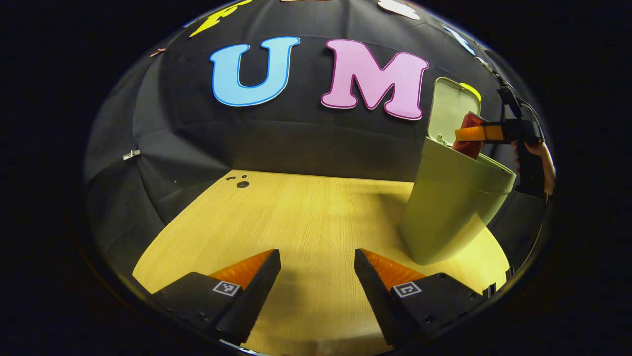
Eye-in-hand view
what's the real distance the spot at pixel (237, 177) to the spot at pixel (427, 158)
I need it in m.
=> 0.695 metres
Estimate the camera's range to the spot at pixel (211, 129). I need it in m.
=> 0.501 metres
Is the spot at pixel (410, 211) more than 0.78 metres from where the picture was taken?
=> Nope
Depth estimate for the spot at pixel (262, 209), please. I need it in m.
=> 0.467 metres
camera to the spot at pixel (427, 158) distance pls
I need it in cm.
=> 26.7 centimetres
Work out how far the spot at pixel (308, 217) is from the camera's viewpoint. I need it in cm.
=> 44.8 centimetres
